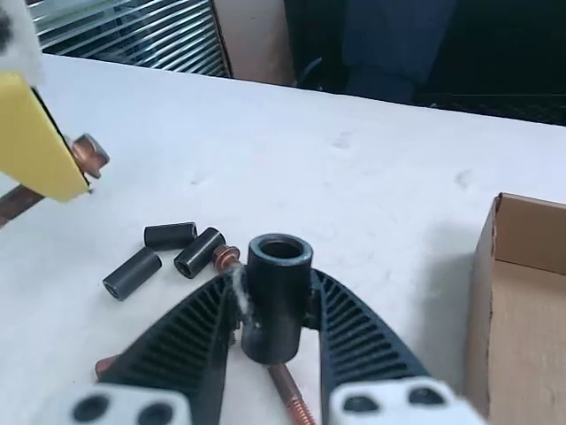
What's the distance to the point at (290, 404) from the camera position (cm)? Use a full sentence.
In this image, the depth of the point at (290, 404) is roughly 20.1 centimetres.
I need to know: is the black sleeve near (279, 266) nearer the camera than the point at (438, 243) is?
yes
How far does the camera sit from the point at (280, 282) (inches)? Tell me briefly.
The depth of the point at (280, 282) is 4.6 inches.
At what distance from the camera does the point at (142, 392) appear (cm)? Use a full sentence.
Looking through the camera, the point at (142, 392) is about 7.5 centimetres away.
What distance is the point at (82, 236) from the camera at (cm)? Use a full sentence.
The distance from the camera to the point at (82, 236) is 29.5 centimetres.
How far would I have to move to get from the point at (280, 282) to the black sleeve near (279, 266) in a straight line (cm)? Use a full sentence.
Taking depth into account, the point at (280, 282) and the black sleeve near (279, 266) are 0.5 centimetres apart.
